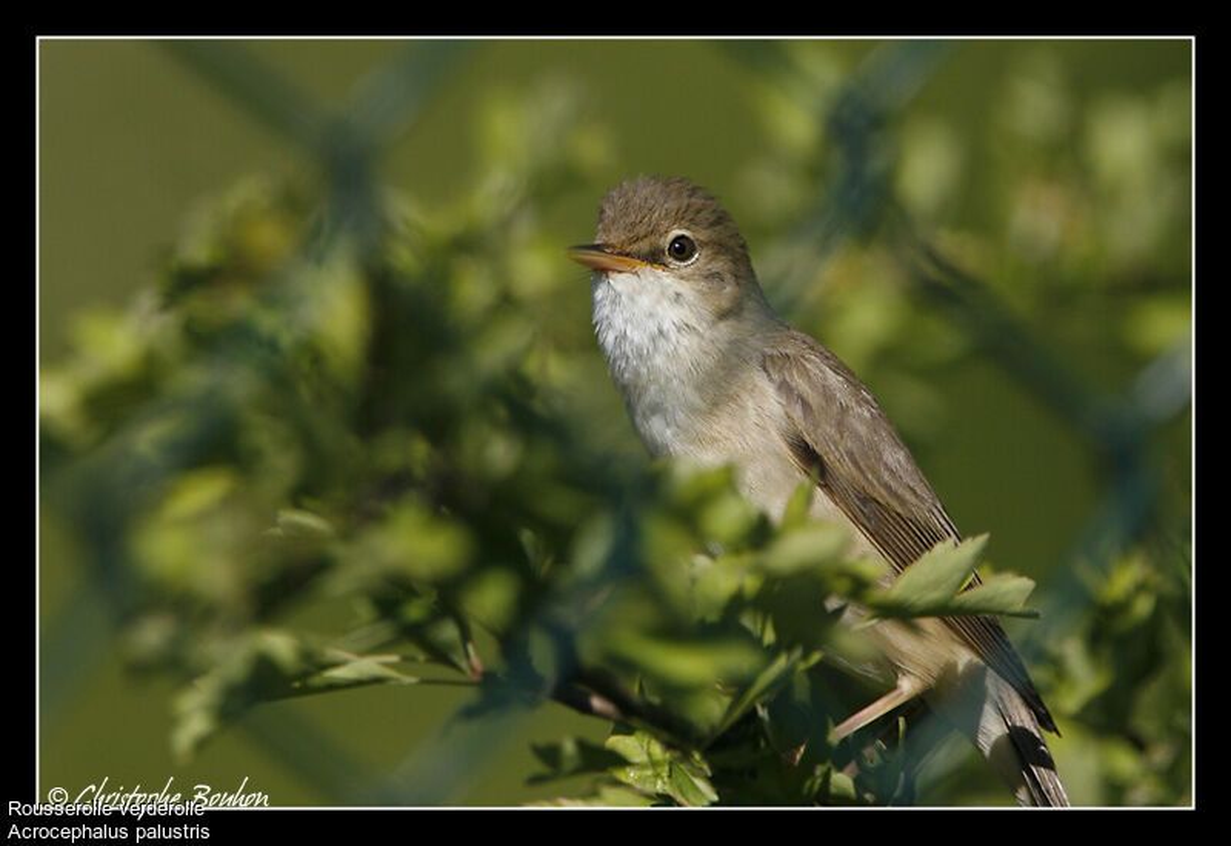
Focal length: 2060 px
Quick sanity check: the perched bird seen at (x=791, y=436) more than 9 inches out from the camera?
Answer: Yes
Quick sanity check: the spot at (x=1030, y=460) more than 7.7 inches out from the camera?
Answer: Yes
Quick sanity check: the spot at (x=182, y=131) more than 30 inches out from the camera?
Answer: No
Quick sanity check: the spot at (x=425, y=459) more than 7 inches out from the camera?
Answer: Yes
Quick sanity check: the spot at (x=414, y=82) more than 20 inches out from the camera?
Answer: No
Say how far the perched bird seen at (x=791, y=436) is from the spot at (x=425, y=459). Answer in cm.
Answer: Around 8.6 centimetres
